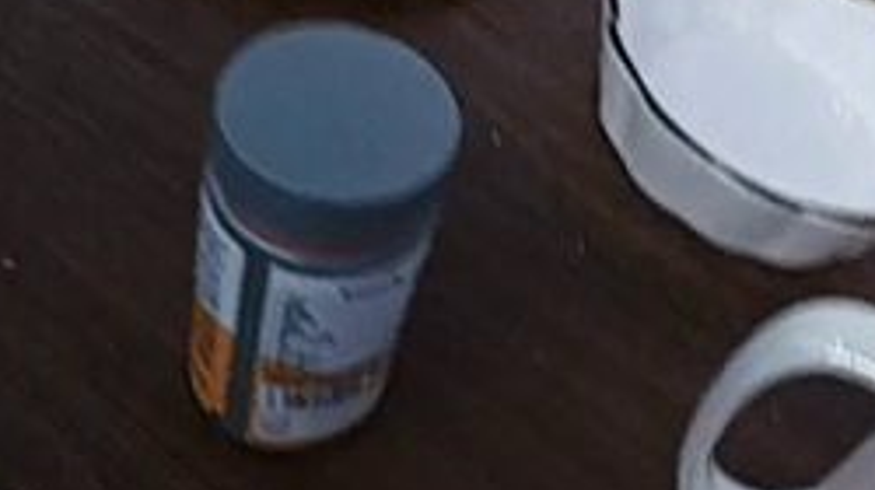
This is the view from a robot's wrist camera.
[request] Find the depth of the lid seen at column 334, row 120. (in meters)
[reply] 0.239
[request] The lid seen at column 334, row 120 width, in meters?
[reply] 0.049
